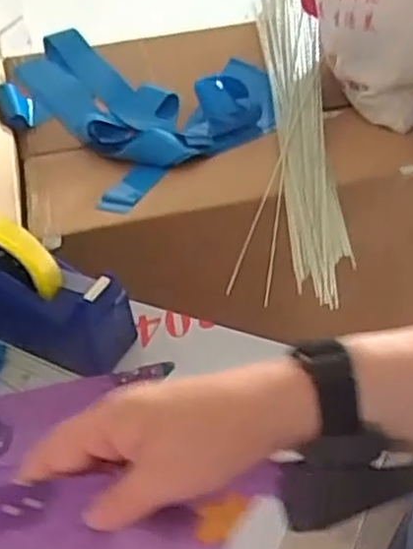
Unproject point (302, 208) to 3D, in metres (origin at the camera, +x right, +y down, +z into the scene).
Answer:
(0.104, -0.071, 0.807)

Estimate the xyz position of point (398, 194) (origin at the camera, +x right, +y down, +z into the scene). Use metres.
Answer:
(0.218, -0.090, 0.843)

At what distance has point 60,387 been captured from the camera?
2.293 feet

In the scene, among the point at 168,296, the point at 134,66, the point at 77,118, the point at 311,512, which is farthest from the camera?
the point at 134,66

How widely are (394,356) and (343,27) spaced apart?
65.8 centimetres

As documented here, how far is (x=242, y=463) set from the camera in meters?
0.36

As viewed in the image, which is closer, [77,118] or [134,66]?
[77,118]

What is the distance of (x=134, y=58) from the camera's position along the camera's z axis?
110.2 cm

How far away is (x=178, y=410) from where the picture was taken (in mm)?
356

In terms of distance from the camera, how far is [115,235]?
2.684ft

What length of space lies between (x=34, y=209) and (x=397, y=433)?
0.57 meters

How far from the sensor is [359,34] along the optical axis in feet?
3.11

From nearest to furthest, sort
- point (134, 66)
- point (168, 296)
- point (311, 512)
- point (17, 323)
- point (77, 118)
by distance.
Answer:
point (311, 512) → point (17, 323) → point (168, 296) → point (77, 118) → point (134, 66)

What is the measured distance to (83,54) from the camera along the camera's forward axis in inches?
40.71

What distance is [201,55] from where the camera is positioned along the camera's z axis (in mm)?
1131

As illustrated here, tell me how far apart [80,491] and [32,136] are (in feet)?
2.21

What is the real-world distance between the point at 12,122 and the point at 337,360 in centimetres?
68.9

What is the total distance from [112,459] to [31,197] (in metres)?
0.54

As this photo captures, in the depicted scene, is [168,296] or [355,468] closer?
[355,468]

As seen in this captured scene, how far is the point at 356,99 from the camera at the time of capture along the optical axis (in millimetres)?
951

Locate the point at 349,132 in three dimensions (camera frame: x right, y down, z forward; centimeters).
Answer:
(18.6, -18.3, 97.5)

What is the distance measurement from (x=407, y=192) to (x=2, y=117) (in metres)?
0.49
